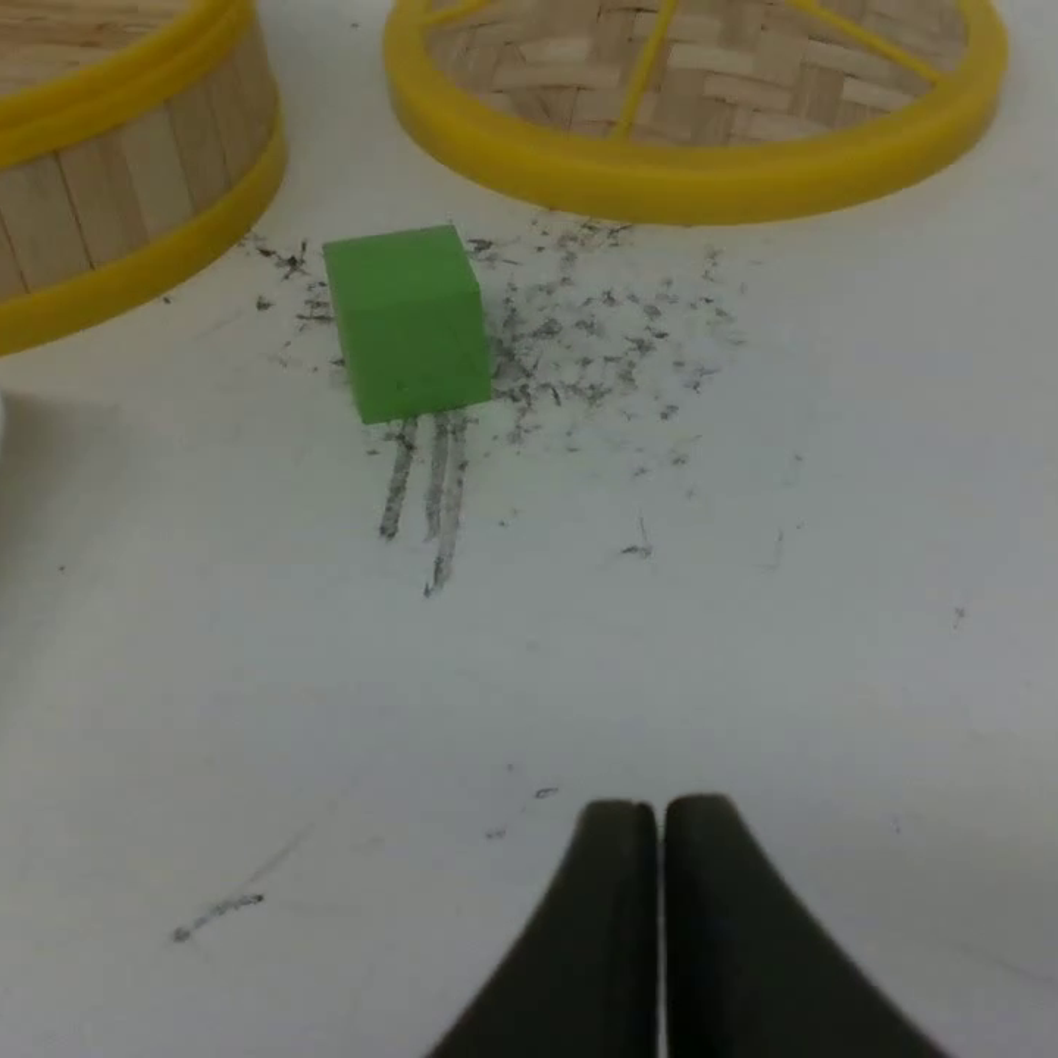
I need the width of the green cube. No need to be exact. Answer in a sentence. Width-wise, the green cube comes in at 3 centimeters.
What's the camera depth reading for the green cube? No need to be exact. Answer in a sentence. Along the camera's viewing axis, the green cube is 32 centimeters out.
